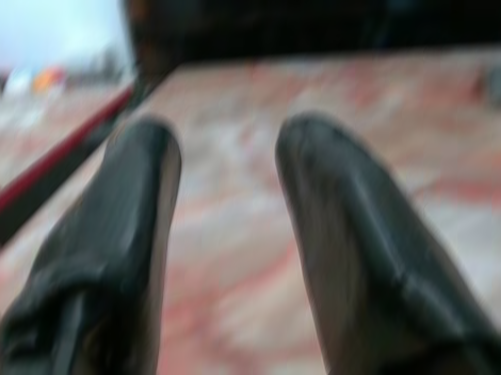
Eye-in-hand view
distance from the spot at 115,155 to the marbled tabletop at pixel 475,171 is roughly forty-one centimetres
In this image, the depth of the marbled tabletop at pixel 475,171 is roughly forty-one centimetres.
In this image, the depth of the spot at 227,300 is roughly twenty-nine centimetres.
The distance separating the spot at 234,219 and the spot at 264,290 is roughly nine centimetres.
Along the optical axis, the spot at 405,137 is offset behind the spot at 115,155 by forty-two centimetres.
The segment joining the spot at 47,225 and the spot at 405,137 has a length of forty centimetres.
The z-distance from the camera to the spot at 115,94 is eighty-six centimetres.
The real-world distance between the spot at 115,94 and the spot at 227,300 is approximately sixty-eight centimetres.
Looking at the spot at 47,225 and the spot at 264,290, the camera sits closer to the spot at 264,290.
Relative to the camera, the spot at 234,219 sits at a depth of thirty-eight centimetres.
